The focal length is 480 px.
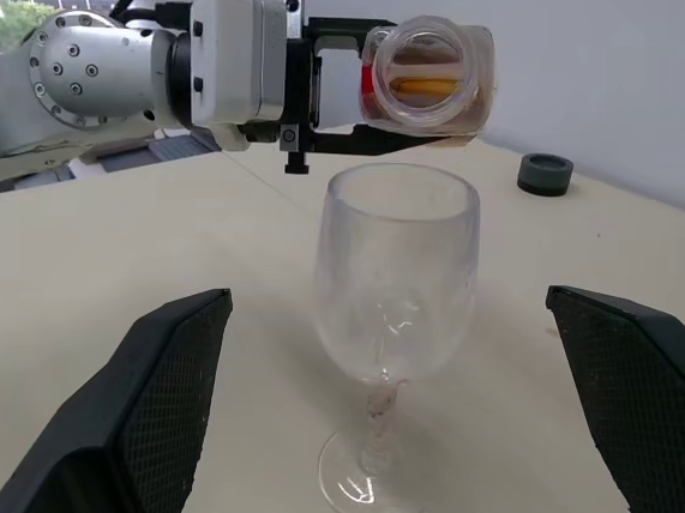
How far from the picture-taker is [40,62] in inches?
8.92

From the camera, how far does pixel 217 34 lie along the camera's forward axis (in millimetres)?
181

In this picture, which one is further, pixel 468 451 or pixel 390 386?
pixel 468 451

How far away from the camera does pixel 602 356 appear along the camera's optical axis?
8.3 centimetres

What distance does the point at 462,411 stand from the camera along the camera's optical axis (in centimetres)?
31.0

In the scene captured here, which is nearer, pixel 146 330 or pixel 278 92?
pixel 146 330

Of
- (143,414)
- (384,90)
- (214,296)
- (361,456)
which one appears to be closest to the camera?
(143,414)

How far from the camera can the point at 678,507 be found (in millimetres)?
63

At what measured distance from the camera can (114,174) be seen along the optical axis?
65.6 cm

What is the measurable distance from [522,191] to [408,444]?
1.420 feet

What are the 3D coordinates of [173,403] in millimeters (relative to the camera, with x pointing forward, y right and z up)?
(70, -25, -22)

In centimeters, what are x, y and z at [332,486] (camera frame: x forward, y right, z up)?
(26.7, -0.6, -13.1)

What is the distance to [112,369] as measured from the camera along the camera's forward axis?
0.217 feet

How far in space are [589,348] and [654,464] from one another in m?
0.024

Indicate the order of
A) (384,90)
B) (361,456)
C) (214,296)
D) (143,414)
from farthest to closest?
(361,456), (384,90), (214,296), (143,414)

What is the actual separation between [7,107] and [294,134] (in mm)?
143

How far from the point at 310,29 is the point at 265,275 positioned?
269 millimetres

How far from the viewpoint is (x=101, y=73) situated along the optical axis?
0.746ft

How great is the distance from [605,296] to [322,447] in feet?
0.767

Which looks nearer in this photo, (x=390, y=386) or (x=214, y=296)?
(x=214, y=296)

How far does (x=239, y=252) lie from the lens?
0.480m

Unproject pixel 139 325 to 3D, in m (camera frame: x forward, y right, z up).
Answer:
(0.077, -0.033, -0.011)

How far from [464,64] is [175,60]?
0.448 feet
